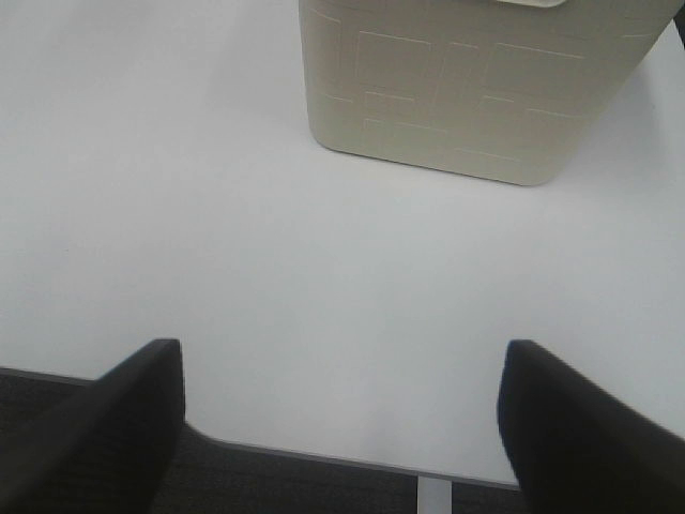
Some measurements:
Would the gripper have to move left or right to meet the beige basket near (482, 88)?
Right.
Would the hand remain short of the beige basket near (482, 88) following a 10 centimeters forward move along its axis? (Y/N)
Y.
